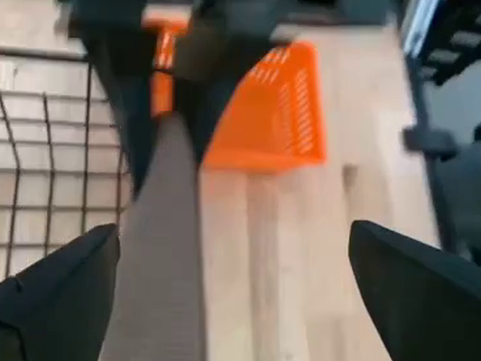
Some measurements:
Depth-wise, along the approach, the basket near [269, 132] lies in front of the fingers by 27 cm.
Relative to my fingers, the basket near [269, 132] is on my right.
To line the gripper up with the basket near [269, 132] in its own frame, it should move 5 cm right and 5 cm down.
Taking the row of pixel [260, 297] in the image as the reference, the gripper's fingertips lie above it.
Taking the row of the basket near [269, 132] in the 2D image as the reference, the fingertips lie below it.
